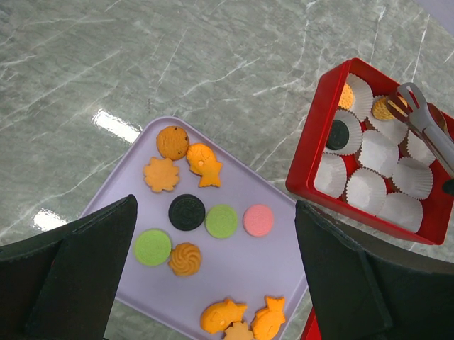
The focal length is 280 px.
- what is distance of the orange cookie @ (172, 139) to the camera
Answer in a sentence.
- Measured from the camera, the orange cookie @ (172, 139) is 13.7 inches away.
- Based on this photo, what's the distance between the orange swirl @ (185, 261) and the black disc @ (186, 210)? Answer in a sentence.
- The vector from the orange swirl @ (185, 261) to the black disc @ (186, 210) has a length of 2.5 inches.
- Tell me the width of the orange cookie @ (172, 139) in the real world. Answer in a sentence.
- For the orange cookie @ (172, 139), the width is 1.6 inches.
